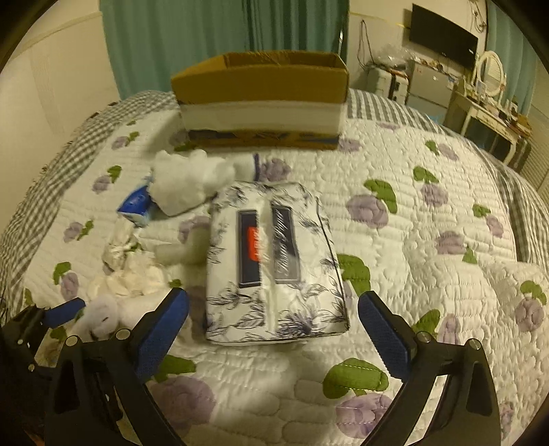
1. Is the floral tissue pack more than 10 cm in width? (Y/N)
N
